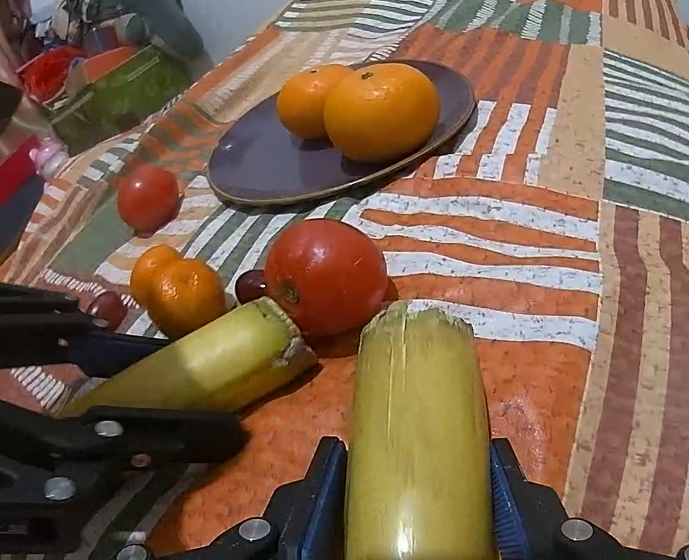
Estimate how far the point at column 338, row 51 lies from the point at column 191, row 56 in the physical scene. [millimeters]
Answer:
1343 mm
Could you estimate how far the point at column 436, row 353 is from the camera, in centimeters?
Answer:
10.5 cm
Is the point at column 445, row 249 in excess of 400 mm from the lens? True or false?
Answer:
false
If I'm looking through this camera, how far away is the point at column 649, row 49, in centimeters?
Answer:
32.3 cm
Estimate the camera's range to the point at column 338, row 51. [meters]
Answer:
0.442 m
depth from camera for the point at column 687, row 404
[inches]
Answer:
4.0 in
